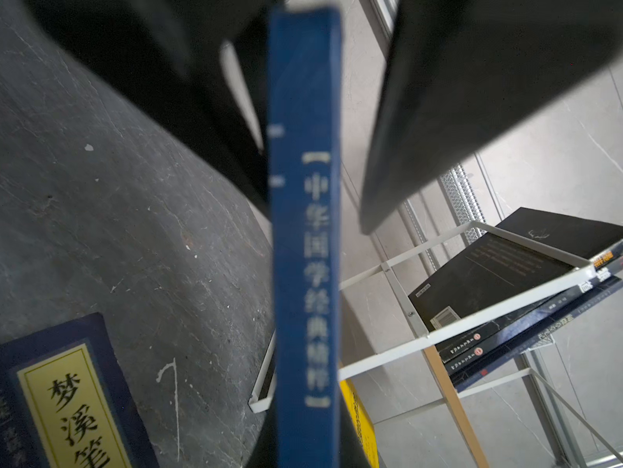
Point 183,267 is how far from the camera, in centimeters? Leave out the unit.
29.4
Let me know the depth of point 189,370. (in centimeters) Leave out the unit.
23.9
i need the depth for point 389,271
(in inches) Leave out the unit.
16.1
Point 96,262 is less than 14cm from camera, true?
No.
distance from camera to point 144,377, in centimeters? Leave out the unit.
20.0
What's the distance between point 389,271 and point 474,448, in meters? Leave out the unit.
0.212
